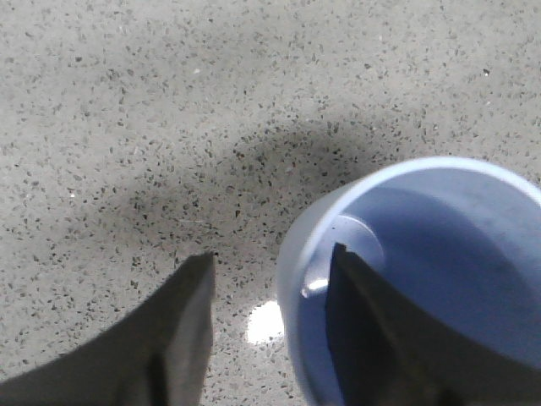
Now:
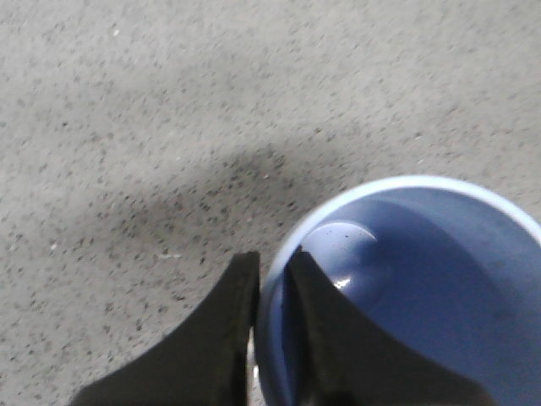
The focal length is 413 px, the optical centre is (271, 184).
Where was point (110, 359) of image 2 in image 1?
hidden
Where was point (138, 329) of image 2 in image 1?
hidden
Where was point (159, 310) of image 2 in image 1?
hidden
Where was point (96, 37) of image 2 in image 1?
out of view
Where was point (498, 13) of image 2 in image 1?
out of view
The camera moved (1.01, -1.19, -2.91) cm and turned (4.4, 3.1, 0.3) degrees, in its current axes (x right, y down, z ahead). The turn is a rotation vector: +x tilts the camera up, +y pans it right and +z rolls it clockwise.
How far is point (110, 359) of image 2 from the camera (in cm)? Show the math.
In image 1: hidden, so can't triangulate
Depth ≈ 21.3 cm
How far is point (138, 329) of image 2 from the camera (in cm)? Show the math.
In image 1: hidden, so can't triangulate
Depth ≈ 21.7 cm
